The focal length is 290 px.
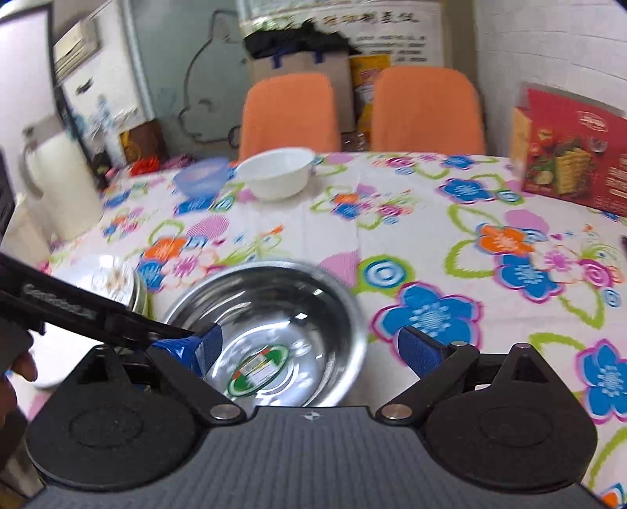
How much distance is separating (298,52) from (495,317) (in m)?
1.200

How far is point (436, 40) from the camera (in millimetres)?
954

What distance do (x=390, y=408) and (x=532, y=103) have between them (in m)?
0.433

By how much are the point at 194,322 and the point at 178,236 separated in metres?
0.205

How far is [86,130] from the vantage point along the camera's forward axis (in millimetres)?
1666

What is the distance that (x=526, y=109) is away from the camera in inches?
12.33

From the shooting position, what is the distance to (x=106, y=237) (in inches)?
16.39

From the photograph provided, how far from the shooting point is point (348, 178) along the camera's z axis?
433 mm

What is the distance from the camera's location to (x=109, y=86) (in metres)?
1.405

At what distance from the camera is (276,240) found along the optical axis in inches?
12.96

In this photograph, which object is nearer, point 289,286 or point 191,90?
point 289,286

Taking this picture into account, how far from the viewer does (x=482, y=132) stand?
760mm

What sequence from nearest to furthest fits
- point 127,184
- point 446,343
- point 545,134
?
point 446,343, point 545,134, point 127,184

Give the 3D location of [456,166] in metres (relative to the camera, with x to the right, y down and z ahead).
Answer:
(0.236, -0.146, 0.429)

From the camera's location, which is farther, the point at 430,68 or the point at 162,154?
the point at 162,154

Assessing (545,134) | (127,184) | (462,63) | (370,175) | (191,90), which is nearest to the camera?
(545,134)

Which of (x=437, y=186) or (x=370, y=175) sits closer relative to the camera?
(x=437, y=186)

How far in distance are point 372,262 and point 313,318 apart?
0.319 ft

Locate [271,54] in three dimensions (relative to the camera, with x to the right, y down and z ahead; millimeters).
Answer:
(-178, -840, 1008)

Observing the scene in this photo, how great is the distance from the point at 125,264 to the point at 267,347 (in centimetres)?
18.3

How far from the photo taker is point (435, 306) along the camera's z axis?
222mm

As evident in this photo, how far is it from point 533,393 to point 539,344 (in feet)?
0.570

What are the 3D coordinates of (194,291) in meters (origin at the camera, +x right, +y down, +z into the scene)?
(-0.091, 0.027, 0.210)
